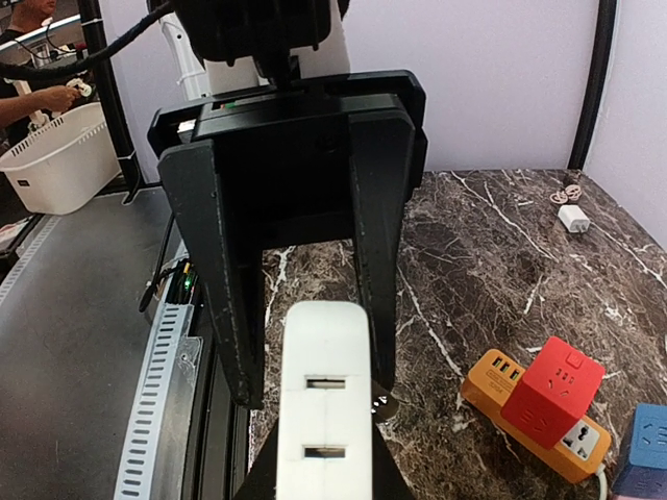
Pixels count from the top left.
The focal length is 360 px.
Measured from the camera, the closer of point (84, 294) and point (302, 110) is point (302, 110).
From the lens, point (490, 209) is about 554 mm away.
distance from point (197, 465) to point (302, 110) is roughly 305 mm
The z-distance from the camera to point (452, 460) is 262 mm.
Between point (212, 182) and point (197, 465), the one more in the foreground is point (212, 182).
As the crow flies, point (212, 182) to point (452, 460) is 299 mm.
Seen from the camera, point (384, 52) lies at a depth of 563 mm.
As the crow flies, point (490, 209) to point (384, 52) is 332 mm.
